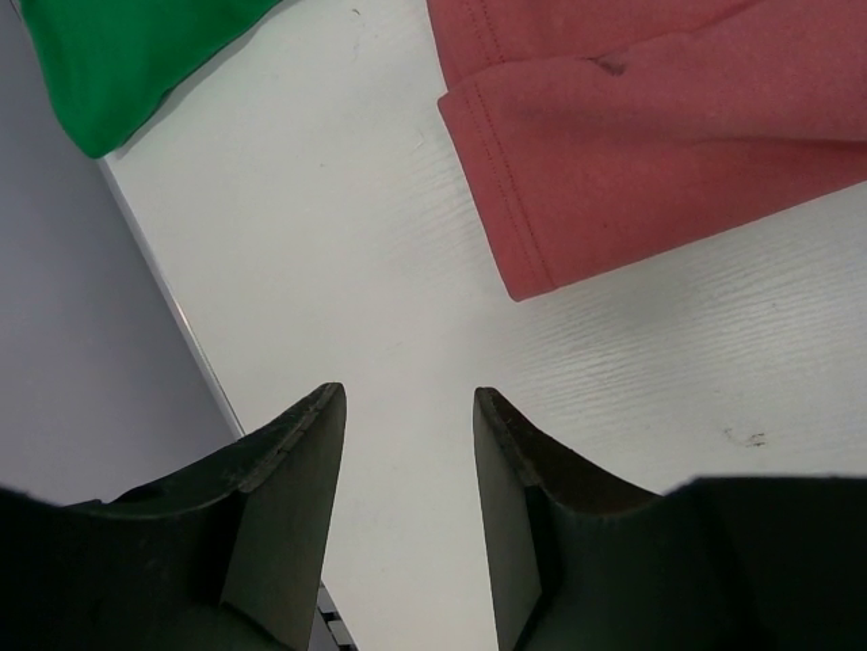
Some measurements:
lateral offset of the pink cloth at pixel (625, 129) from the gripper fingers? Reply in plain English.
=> Maybe 85mm to the right.
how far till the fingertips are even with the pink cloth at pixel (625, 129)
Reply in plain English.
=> Still 119mm.
